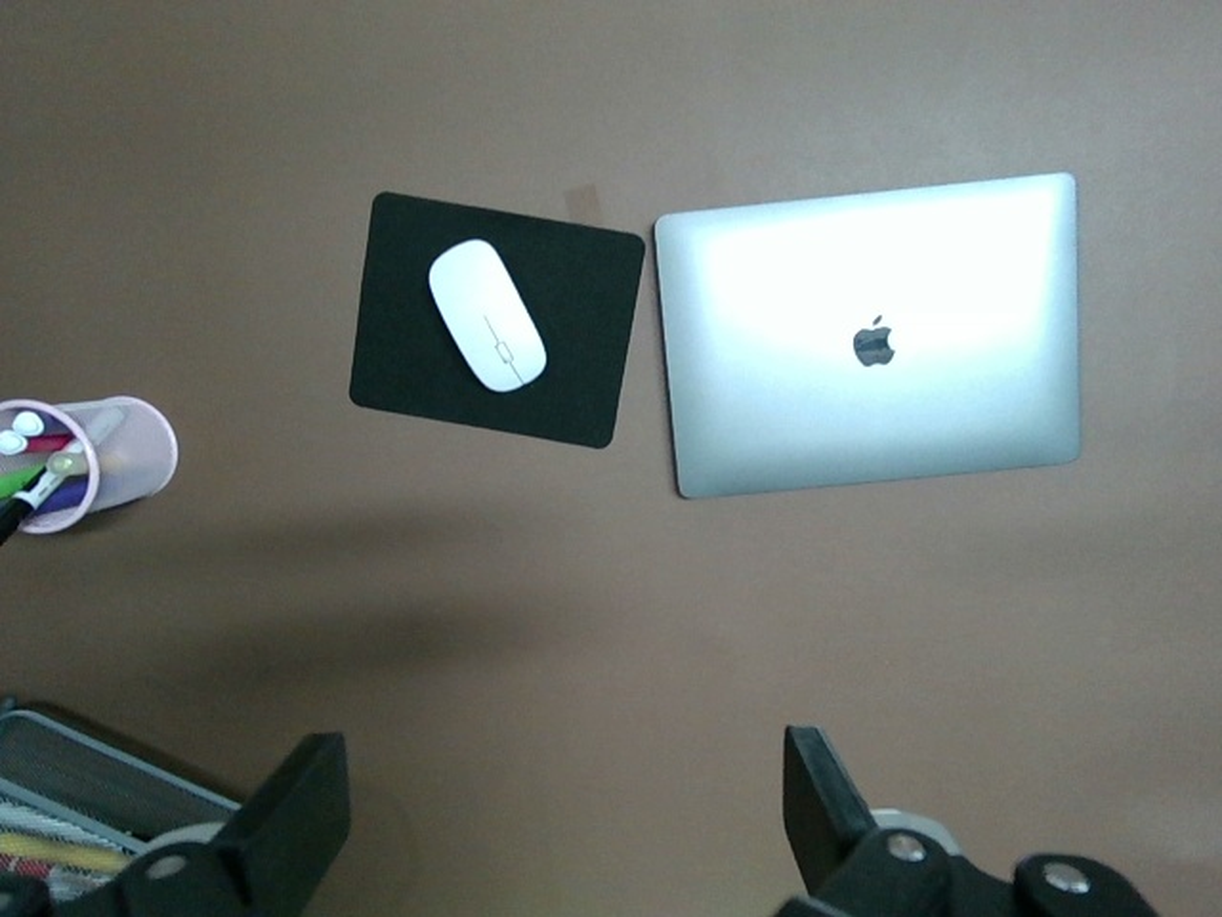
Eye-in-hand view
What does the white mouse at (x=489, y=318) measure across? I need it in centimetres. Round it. 6 cm
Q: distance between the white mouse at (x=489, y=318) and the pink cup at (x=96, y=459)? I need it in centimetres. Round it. 28 cm
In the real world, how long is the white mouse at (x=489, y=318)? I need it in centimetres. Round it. 11 cm
